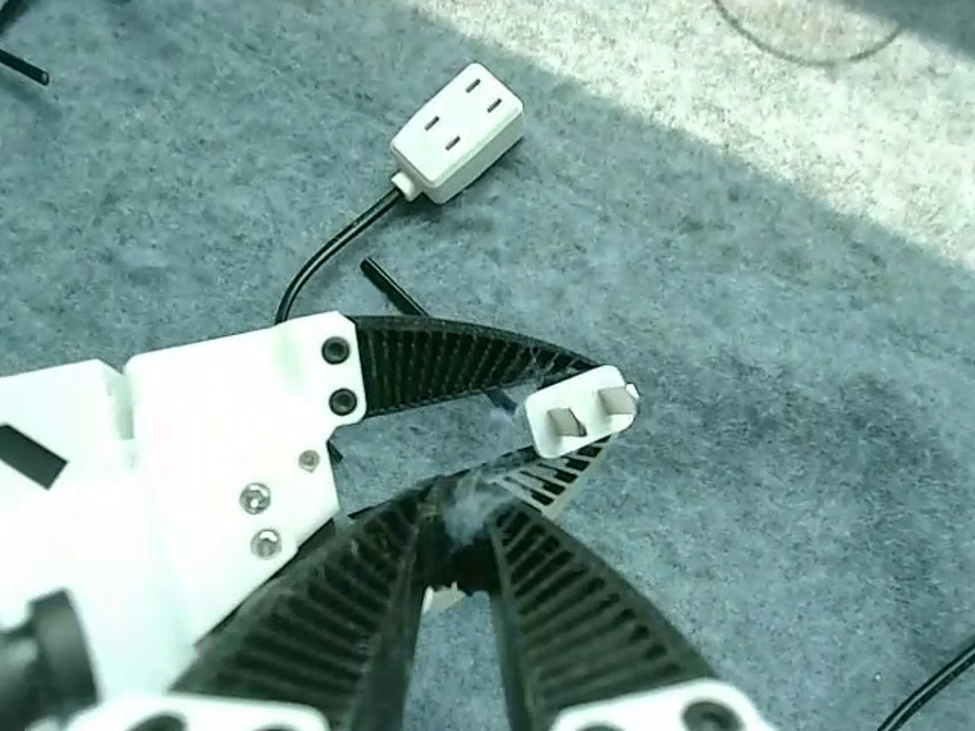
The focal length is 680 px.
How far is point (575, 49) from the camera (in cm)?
29.3
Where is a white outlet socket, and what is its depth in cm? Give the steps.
Pixel: (459, 133)
Opposite edges: (400, 187), (507, 89)
Span in pixels = √((507 − 400)² + (187 − 89)²) = 145 px
Real span ≈ 5.7 cm
Depth = focal length × real span ÷ span in pixels = 680 × 5.7 ÷ 145 = 26.7 cm
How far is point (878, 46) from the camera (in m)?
0.295
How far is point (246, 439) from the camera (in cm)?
13.2
